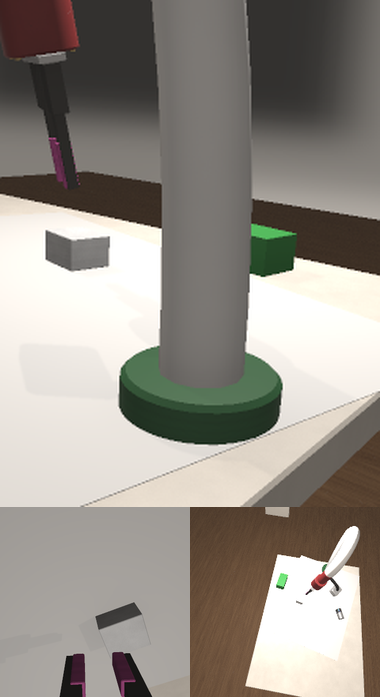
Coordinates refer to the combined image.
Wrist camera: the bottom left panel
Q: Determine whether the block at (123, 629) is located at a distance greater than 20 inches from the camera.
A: nope
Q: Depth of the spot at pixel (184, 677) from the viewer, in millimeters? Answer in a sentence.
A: In camera coordinates, the spot at pixel (184, 677) has a depth of 308 millimeters.
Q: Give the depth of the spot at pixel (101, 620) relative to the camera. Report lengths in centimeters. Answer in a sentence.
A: The estimated depth of the spot at pixel (101, 620) from the camera is 23.4 centimeters.
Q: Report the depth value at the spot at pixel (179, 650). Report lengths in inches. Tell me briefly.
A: The spot at pixel (179, 650) sits 11.2 inches from the camera.
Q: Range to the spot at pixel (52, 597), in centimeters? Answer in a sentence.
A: In camera coordinates, the spot at pixel (52, 597) has a depth of 23.1 centimeters.
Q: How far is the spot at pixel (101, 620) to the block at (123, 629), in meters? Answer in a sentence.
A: A straight line from the spot at pixel (101, 620) to the block at (123, 629) would be 0.027 meters long.
